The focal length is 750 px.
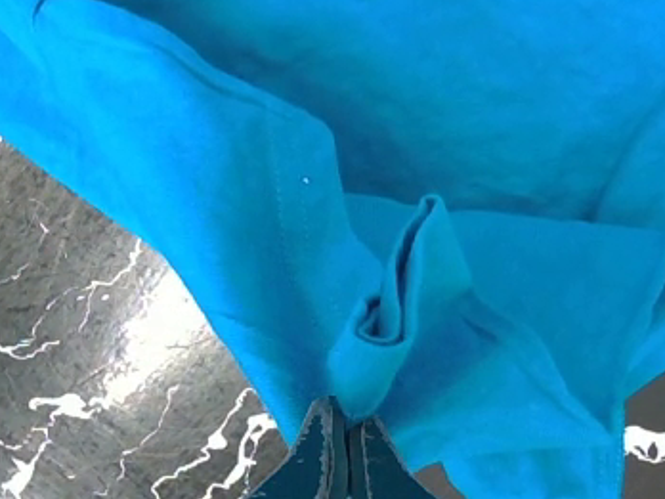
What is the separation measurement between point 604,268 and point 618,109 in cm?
5.5

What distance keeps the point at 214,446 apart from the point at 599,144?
17.9 cm

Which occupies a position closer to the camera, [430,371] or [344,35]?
[430,371]

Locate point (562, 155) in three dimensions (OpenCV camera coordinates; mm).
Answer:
(79, -32, 258)

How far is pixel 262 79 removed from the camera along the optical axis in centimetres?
25.3

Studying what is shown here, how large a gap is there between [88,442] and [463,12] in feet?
0.679

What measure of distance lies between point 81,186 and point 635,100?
0.188 metres

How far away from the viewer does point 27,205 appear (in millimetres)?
265

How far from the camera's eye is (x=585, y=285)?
265mm

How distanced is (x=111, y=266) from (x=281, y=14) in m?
0.105

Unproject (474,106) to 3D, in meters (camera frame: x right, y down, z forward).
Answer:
(0.048, -0.047, 0.254)

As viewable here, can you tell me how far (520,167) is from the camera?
25.9cm

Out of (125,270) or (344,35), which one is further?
(125,270)

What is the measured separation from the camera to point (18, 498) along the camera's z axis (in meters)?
0.292

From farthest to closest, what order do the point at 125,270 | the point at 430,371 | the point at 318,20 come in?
the point at 125,270, the point at 318,20, the point at 430,371

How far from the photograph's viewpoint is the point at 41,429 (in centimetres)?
28.5

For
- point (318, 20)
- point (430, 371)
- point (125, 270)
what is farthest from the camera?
point (125, 270)

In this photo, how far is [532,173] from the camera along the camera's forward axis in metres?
0.259

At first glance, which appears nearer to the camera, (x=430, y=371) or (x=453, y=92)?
(x=430, y=371)

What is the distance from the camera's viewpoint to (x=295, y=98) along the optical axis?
0.833 feet

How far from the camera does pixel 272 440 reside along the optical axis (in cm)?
28.7

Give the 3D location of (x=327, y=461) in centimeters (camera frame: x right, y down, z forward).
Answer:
(-0.1, 3.2, 11.0)

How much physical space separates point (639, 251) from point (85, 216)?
195mm
